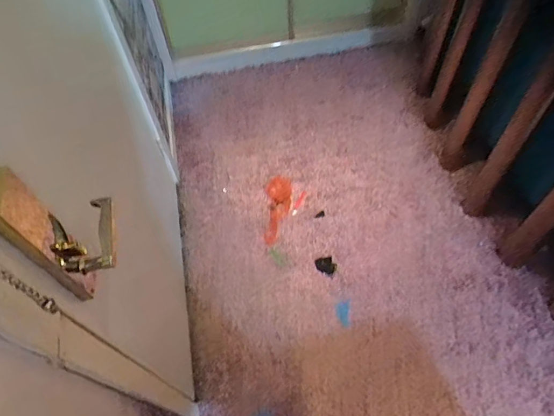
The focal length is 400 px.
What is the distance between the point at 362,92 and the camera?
2.041 meters

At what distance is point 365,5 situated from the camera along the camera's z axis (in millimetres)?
2124

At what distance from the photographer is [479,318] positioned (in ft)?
4.742

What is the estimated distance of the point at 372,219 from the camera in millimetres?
1694

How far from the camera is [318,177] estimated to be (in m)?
1.821

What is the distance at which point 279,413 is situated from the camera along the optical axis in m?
1.286

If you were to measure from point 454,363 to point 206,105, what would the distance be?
1537mm

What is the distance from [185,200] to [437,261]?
107.7cm

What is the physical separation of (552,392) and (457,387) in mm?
302

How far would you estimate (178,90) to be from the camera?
2.196m

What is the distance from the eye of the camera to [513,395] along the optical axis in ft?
4.267

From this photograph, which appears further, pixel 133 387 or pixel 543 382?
pixel 543 382

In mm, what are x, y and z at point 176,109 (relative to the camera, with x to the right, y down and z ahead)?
(-545, -536, 2195)

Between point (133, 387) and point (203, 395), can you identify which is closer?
point (133, 387)

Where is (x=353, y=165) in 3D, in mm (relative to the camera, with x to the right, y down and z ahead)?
(352, -196, 1841)

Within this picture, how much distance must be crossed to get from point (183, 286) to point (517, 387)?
3.902ft

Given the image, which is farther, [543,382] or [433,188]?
[433,188]

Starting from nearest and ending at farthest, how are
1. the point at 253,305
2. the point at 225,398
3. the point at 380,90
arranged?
the point at 225,398 < the point at 253,305 < the point at 380,90

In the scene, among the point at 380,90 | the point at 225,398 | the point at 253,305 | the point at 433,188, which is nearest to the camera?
the point at 225,398

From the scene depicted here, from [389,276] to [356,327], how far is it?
10.08 inches

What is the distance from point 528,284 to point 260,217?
1.043 metres

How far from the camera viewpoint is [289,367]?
4.517 ft

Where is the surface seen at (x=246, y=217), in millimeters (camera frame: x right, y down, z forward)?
(-130, 42, 1710)
